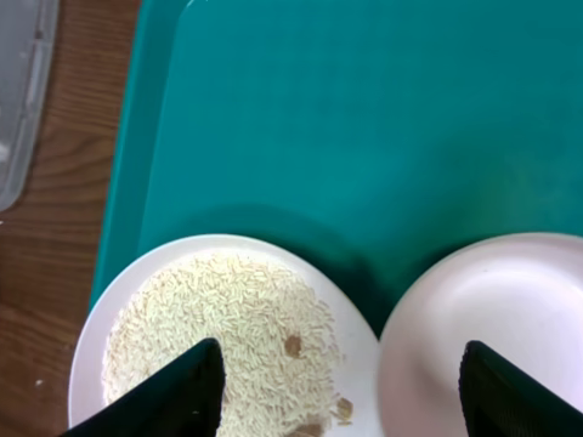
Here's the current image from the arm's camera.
Q1. In the wrist camera image, what side-to-side and up-down translation aligns the tool tip with the teal tray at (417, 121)?
A. left: 0.04 m / up: 0.03 m B. right: 0.04 m / down: 0.03 m C. right: 0.04 m / up: 0.03 m D. left: 0.04 m / down: 0.03 m
A1. C

Q2. Is the plate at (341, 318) at a distance of less than 0.04 m from the tips of the gripper fingers?
A. Yes B. No
A2. B

Q3. Determine whether the pink bowl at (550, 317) is positioned to the right of the gripper in the frame.
A. No B. Yes
A3. B

Q4. Please estimate how far the pink bowl lies ahead of the gripper tips along its pointing axis.
A. 0.05 m B. 0.07 m C. 0.11 m D. 0.03 m
A4. B

